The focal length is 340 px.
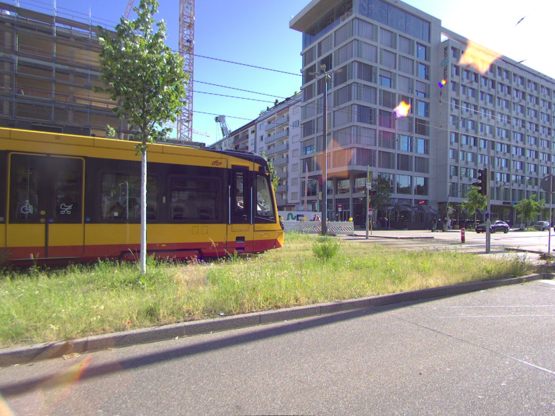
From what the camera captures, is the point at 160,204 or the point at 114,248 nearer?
the point at 114,248

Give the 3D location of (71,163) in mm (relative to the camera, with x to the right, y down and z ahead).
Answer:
(-5045, -1054, 8410)

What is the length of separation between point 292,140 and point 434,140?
2768 cm

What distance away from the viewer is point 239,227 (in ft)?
34.6

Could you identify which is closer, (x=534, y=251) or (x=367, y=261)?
(x=367, y=261)

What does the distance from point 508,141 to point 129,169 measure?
7874cm

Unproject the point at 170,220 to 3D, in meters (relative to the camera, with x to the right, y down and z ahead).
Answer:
(-2.93, 0.32, 9.36)

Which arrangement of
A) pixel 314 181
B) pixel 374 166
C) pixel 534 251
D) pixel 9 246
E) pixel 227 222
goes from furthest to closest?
pixel 314 181 → pixel 374 166 → pixel 534 251 → pixel 227 222 → pixel 9 246

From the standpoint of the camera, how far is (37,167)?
8111mm

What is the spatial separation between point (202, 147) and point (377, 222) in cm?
4083

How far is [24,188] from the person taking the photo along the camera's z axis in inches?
322

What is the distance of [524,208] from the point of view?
57320 millimetres

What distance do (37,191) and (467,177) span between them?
66704mm

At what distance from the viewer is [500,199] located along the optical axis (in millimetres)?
66677

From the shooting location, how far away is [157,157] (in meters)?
9.30

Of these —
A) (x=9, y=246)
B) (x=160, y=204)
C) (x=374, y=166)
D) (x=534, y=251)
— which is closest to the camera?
(x=9, y=246)

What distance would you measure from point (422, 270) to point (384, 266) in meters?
0.85

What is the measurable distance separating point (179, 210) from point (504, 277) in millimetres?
8494

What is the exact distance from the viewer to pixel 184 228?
959cm

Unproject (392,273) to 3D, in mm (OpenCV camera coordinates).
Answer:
(2314, 1276, 6864)

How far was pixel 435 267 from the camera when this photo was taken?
7787mm

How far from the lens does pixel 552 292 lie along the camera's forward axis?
6811mm

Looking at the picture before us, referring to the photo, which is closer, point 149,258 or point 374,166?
point 149,258
